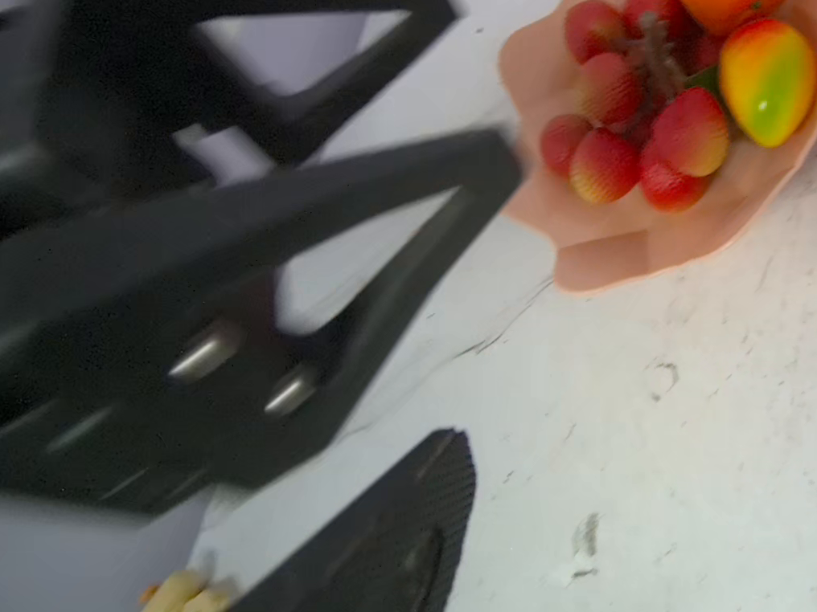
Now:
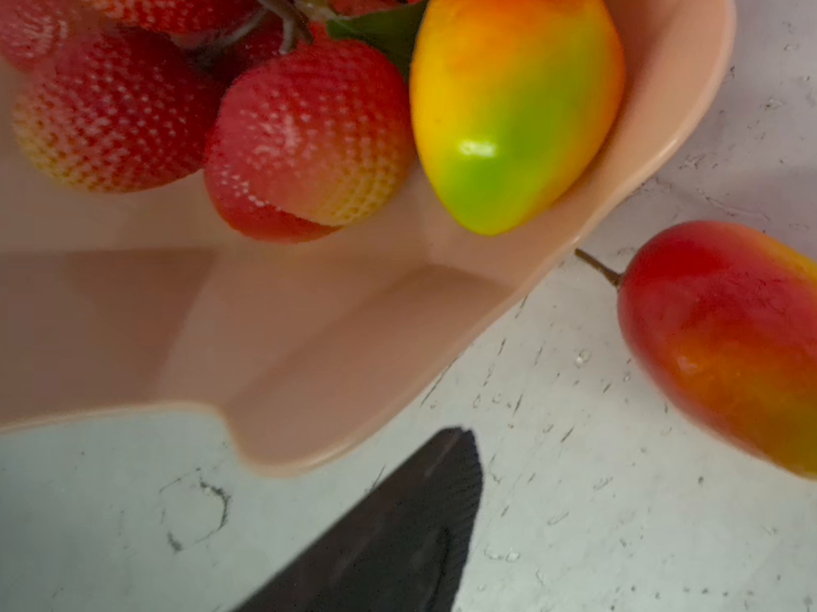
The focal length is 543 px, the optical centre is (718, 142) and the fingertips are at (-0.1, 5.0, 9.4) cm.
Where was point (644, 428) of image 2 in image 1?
out of view
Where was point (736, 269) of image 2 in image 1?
out of view
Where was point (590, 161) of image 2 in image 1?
[810, 100]
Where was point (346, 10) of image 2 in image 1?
[690, 74]
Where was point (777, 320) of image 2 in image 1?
out of view
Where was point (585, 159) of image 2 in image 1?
[808, 98]
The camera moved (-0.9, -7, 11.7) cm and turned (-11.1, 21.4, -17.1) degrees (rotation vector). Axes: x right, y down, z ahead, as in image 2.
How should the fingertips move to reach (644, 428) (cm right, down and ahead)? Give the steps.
Same point in image 1: out of view, so can't triangulate
Depth ≈ 15.8 cm
Right of the camera ≈ -2.2 cm
Down from the camera ≈ 7.8 cm
From the fingertips = (right, down, depth) - fingertips = (-2.2, 7.8, 15.8) - (-0.1, 5.0, 9.4) = (-2.1, 2.8, 6.4) cm
Between the fingers? no
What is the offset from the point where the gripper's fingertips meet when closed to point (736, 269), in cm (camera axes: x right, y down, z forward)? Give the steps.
Same point in image 1: out of view, so can't triangulate
Depth ≈ 12.5 cm
Right of the camera ≈ 0.4 cm
Down from the camera ≈ 2.7 cm
From the fingertips = (right, down, depth) - fingertips = (0.4, 2.7, 12.5) - (-0.1, 5.0, 9.4) = (0.5, -2.3, 3.1) cm
Between the fingers? no
